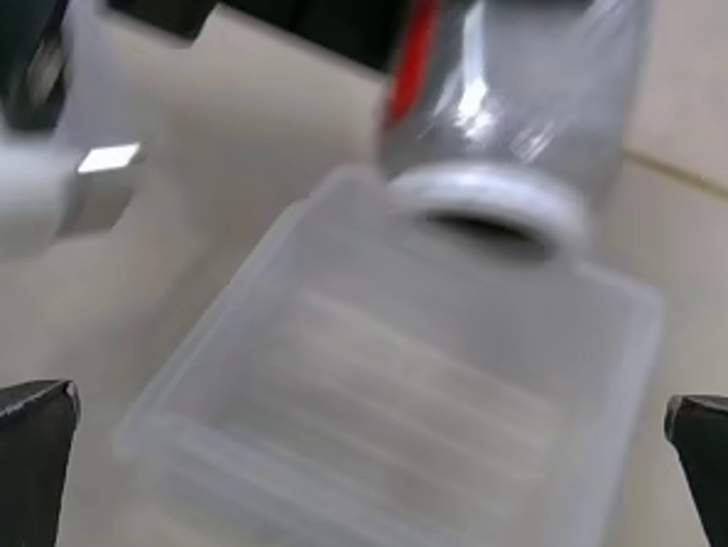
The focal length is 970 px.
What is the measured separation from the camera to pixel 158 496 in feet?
0.705

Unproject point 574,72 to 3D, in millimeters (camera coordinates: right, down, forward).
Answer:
(38, -37, 182)

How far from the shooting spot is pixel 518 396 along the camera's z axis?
265mm

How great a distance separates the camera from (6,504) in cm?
7.9

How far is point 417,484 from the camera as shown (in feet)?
0.775

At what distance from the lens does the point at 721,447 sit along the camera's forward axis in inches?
3.71

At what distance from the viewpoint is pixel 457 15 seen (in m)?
0.184

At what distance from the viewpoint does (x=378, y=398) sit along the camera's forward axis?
0.253 m

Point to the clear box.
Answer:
(388,430)

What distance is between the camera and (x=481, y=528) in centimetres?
23.0

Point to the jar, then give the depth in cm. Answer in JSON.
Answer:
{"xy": [567, 67], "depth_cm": 18.2}

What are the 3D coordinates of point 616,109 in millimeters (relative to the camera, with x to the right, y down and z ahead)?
(47, -30, 185)
